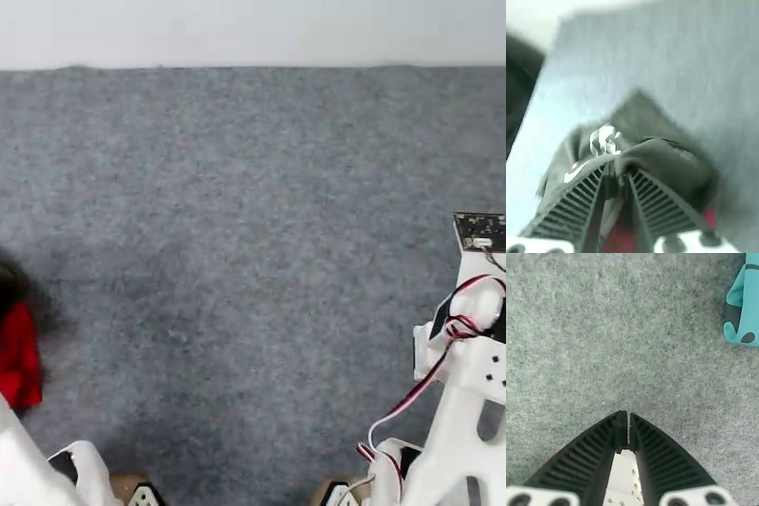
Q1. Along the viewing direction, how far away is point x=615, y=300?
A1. ~19.6cm.

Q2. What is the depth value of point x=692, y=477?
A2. ~8.4cm.

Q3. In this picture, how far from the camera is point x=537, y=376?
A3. ~22.0cm.

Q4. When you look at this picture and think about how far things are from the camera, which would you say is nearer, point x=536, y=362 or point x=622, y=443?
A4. Point x=622, y=443.

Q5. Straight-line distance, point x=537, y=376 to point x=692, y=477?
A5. ~17.7cm.

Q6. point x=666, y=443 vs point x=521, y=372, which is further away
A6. Point x=521, y=372.

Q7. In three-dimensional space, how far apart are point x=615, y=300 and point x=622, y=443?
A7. ~12.3cm.

